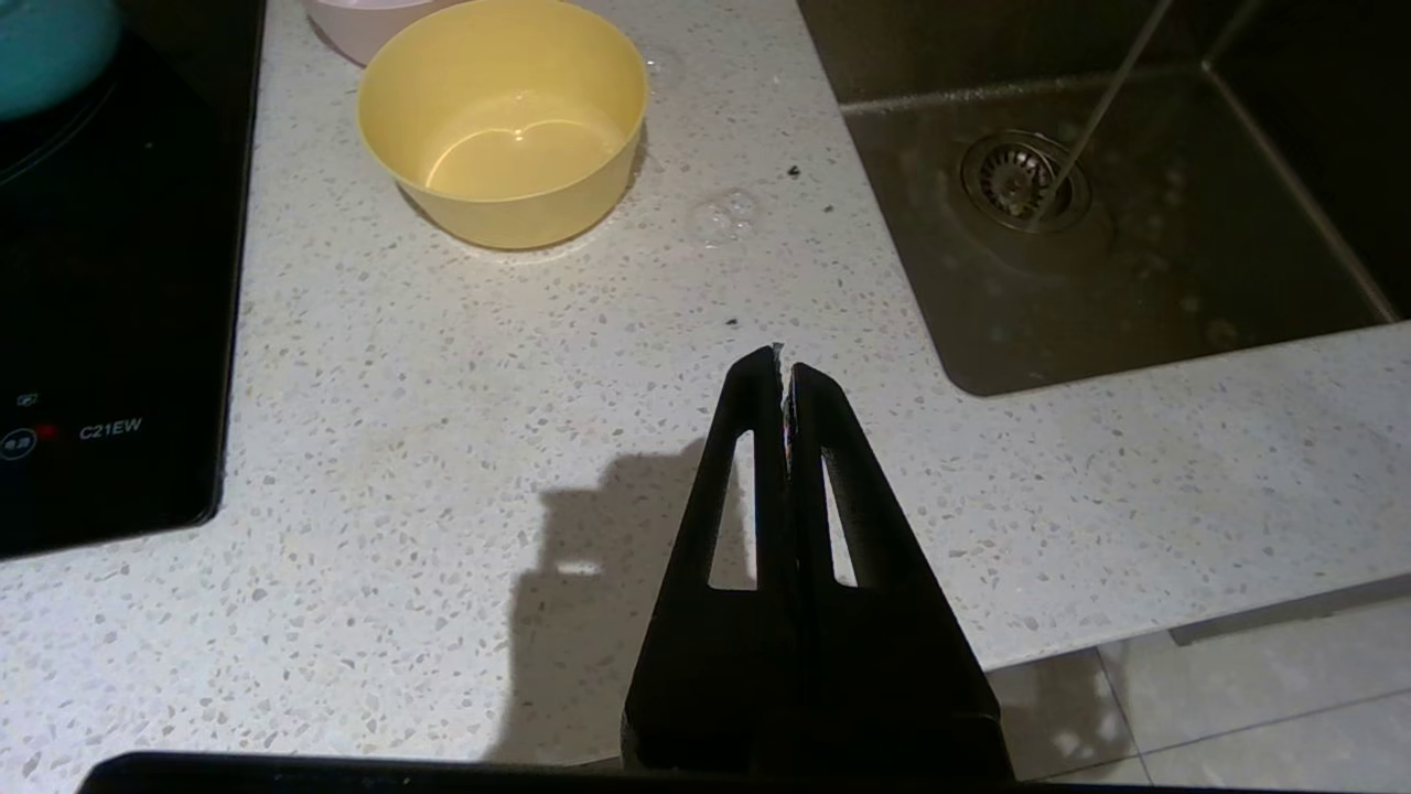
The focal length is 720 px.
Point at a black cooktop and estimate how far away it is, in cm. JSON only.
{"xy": [125, 167], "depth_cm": 33.4}
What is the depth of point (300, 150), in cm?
34.6
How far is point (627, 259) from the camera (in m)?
0.33
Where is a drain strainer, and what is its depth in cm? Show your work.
Location: (1011, 163)
Edge pixels: (982, 139), (1068, 225)
Size in pixels = √((1068 − 982)² + (225 − 139)²) = 122 px
Actual size ≈ 11.4 cm
Depth = focal length × actual size ÷ size in pixels = 720 × 11.4 ÷ 122 = 67.3 cm
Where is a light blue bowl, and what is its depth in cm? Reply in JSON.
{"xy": [61, 34], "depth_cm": 33.1}
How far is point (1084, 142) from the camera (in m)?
0.65
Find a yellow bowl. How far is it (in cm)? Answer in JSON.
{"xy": [502, 95], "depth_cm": 36.6}
